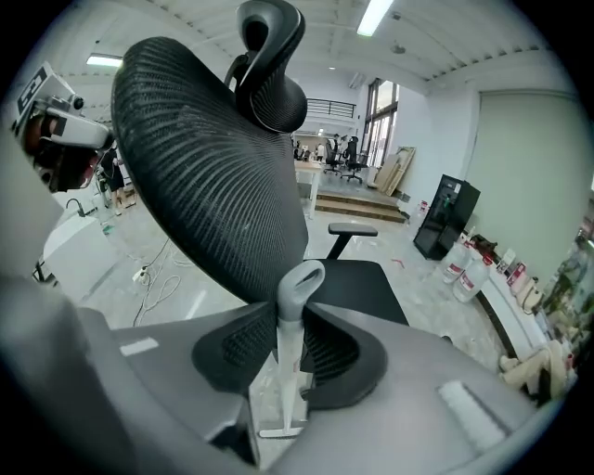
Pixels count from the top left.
How far back from the lens is the spot at 383,168? Round it. Tell me briefly. The distance from the camera to the spot at 383,168 is 3.1 m.
At what distance from the camera does the spot at 372,182 appear? Round it. Tell me briefly. The distance from the camera to the spot at 372,182 is 3.4 m.
For this image, determine the depth of the spot at 393,173. Round it. Tell me briefly. Along the camera's viewing axis, the spot at 393,173 is 2.7 m out.
